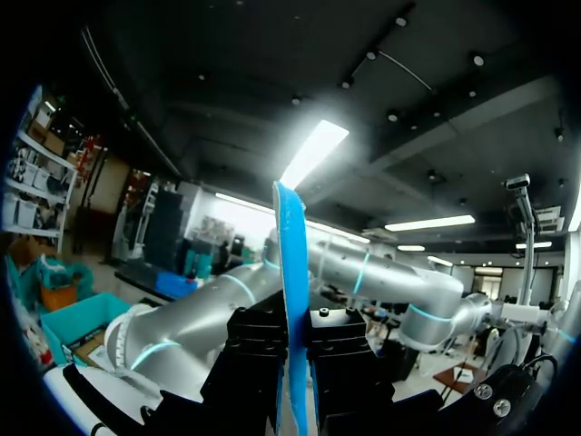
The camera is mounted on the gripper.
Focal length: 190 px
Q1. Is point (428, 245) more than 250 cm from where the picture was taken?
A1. Yes

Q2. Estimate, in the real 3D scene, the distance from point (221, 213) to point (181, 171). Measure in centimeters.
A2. 159.6 cm

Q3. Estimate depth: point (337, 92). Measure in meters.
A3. 1.828 m

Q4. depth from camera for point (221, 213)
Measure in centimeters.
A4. 484.4 cm

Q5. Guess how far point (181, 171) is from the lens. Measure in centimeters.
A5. 416.4 cm

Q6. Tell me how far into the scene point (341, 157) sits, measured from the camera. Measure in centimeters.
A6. 299.5 cm

